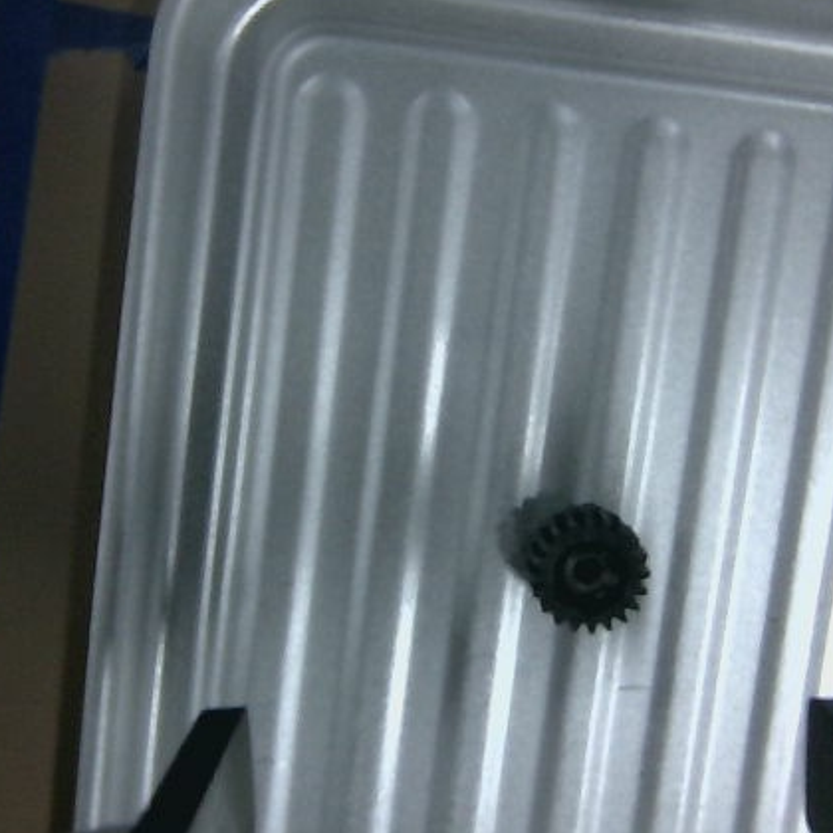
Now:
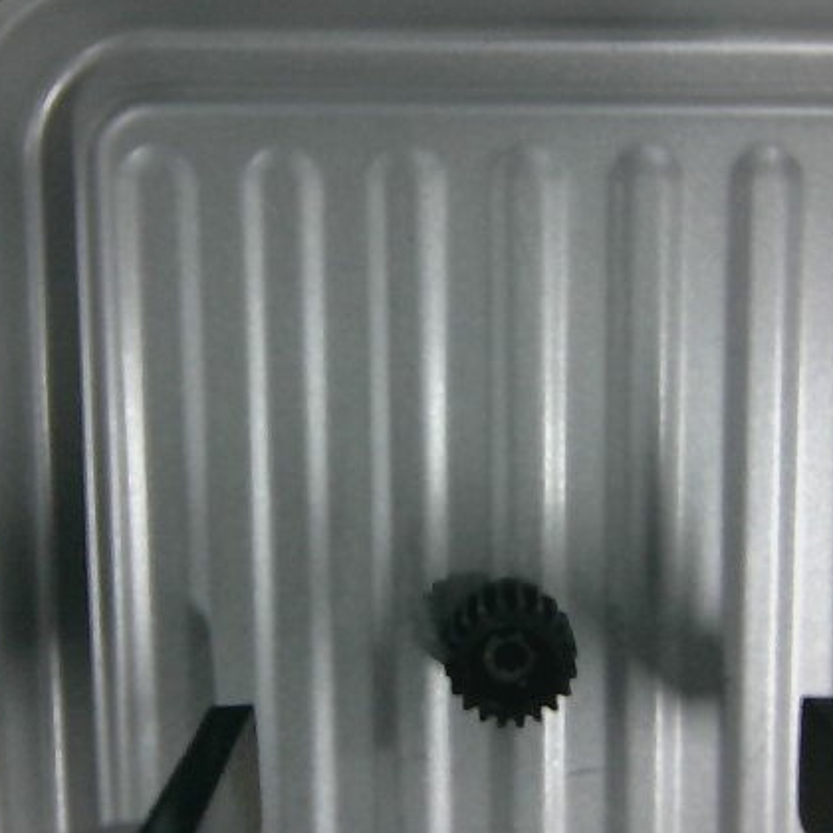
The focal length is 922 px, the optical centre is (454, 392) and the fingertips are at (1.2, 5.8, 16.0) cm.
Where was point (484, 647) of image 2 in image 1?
[566, 559]
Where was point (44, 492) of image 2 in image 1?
[188, 375]
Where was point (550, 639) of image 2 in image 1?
[626, 560]
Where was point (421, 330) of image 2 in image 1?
[545, 271]
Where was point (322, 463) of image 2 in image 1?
[440, 378]
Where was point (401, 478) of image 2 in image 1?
[509, 402]
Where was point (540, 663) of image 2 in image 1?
[614, 579]
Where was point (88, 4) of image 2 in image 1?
out of view
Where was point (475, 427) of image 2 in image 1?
[581, 364]
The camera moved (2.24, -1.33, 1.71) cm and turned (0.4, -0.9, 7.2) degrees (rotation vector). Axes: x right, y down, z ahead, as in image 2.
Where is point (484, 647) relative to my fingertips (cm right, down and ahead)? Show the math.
In image 1: (566, 559)
Lens distortion: small
Corrected for the turn = (566, 559) rotated by (-0.4, 0.9, -7.2) degrees = (601, 550)
Shift in x = 601 − 484 = 117 px
Pixels from centre = 601 − 454 = 147 px
Depth = (focal length × move right − pixels from centre × move ahead) / shift = (922 × 2.24 − 147 × 1.71) / 117 = (2065.28 − 251.37) / 117 = 1813.91 / 117 = 15.5 cm
Right of the camera = (x − centre x) × depth / focal length = (484 − 454) × 15.5 / 922 = 0.5 cm
Down from the camera = (y − centre y) × depth / focal length = (647 − 392) × 15.5 / 922 = 4.3 cm
Offset = (right, down, depth) − fingertips = (0.5, 4.3, 15.5) − (1.2, 5.8, 16.0) = (-0.7, -1.5, -0.5) cm
Would closing now pinch that exact spot? maybe
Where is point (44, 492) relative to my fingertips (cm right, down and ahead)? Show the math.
In image 1: (188, 375)
Lens distortion: small
Corrected for the turn = (188, 375) rotated by (-0.4, 0.9, -7.2) degrees = (204, 414)
Shift in x = 204 − 44 = 160 px
Pixels from centre = 204 − 454 = -250 px
Depth = (focal length × move right − pixels from centre × move ahead) / shift = (922 × 2.24 − (-250) × 1.71) / 160 = (2065.28 − (-427.5)) / 160 = 2492.78 / 160 = 15.6 cm
Right of the camera = (x − centre x) × depth / focal length = (44 − 454) × 15.6 / 922 = -6.9 cm
Down from the camera = (y − centre y) × depth / focal length = (492 − 392) × 15.6 / 922 = 1.7 cm
Offset = (right, down, depth) − fingertips = (-6.9, 1.7, 15.6) − (1.2, 5.8, 16.0) = (-8.1, -4.1, -0.4) cm
Would closing now pinch that exact spot? no
